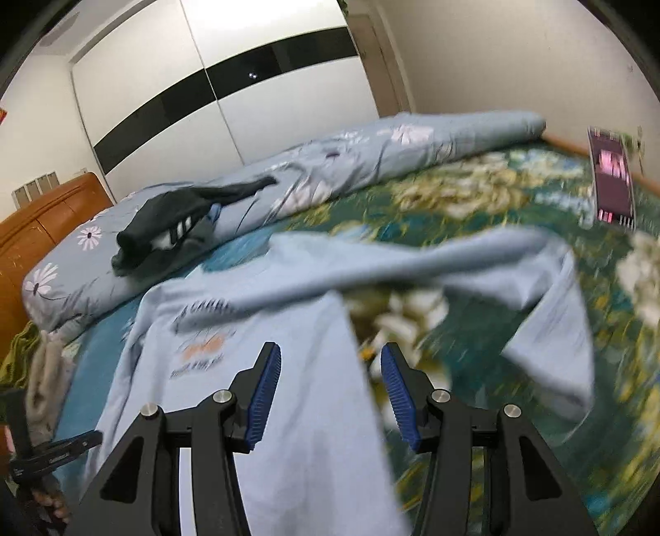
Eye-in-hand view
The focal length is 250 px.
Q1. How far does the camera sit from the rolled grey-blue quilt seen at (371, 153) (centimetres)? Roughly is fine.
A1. around 48 cm

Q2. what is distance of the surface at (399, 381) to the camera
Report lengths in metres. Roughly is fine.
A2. around 0.09 m

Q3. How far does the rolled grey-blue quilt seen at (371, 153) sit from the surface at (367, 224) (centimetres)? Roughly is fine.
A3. around 23 cm

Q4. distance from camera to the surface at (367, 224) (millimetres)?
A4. around 358 mm

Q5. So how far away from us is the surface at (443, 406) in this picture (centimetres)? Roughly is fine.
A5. around 7 cm

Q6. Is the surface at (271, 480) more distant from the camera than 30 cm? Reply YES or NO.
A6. NO

